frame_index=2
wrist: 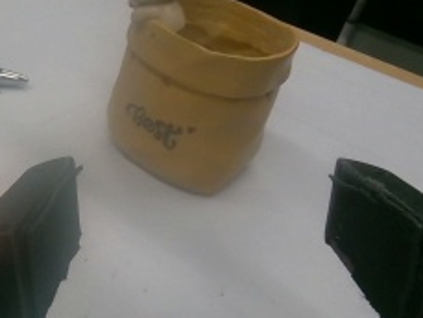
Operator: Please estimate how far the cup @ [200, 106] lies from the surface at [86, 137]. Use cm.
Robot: about 7.9 centimeters
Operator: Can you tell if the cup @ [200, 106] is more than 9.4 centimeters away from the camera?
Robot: yes
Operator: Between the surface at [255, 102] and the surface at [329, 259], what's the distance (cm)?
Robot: about 8.1 centimeters
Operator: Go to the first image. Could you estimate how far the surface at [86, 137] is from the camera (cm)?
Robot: about 22.2 centimeters
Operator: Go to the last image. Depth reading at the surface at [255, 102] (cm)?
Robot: about 18.8 centimeters
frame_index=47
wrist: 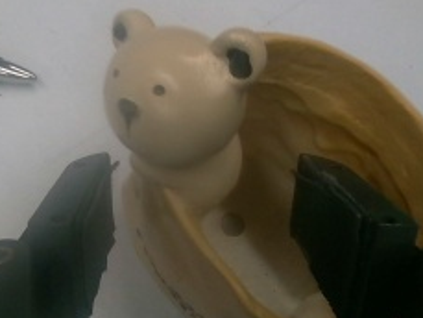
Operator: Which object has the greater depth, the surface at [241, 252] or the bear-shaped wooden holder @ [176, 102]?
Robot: the surface at [241, 252]
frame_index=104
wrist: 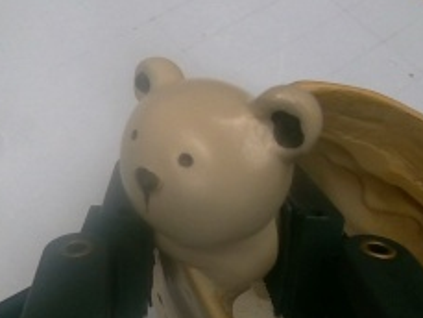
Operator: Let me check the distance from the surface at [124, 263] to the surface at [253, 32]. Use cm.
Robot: about 19.4 centimeters
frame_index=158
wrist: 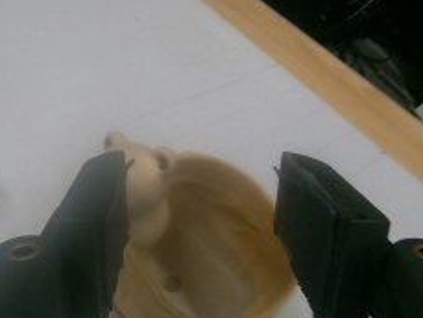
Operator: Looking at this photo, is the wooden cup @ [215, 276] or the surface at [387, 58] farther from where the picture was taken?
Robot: the surface at [387, 58]
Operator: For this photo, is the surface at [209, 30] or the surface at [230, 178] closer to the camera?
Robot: the surface at [230, 178]
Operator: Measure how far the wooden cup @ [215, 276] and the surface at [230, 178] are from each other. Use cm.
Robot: about 5.5 centimeters
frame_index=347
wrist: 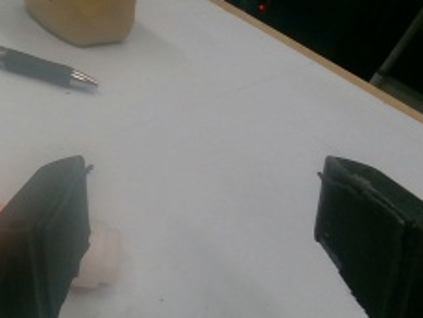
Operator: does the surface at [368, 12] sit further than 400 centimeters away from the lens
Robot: no
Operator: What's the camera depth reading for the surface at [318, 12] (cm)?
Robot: about 176.8 centimeters
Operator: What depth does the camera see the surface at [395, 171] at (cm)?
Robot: about 29.6 centimeters
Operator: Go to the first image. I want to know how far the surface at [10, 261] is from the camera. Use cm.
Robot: about 6.3 centimeters
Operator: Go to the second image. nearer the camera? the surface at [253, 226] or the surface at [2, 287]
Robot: the surface at [2, 287]
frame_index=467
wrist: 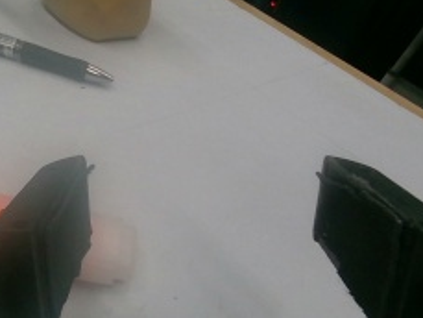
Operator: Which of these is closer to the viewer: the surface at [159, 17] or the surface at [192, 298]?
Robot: the surface at [192, 298]
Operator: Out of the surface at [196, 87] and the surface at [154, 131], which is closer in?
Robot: the surface at [154, 131]
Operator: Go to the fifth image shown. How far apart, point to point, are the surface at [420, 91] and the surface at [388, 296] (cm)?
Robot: about 171.4 centimeters
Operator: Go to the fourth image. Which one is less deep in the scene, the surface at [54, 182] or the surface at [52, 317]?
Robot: the surface at [52, 317]
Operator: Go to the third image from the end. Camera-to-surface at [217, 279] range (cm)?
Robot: about 19.9 centimeters
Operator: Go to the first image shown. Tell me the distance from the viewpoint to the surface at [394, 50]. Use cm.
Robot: about 162.1 centimeters
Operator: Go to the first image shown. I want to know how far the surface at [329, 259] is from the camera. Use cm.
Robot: about 19.2 centimeters
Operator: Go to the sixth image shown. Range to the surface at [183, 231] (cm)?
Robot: about 17.2 centimeters
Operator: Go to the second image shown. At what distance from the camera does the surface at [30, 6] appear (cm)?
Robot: about 19.4 centimeters
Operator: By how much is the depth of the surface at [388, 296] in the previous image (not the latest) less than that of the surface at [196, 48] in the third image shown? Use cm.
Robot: 15.4 centimeters
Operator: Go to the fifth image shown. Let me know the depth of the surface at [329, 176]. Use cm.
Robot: about 9.4 centimeters
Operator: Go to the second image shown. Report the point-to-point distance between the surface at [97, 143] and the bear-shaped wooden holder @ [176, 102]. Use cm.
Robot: about 10.2 centimeters
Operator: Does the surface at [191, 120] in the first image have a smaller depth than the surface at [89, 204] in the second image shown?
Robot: no
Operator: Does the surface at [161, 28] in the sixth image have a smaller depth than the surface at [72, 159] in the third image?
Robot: no
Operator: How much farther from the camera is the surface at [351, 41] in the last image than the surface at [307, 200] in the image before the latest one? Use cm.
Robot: 143.0 centimeters
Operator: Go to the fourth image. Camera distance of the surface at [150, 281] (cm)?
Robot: about 13.1 centimeters
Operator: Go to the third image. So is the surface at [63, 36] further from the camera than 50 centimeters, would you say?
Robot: no
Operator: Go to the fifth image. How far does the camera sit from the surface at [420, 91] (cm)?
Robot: about 159.4 centimeters
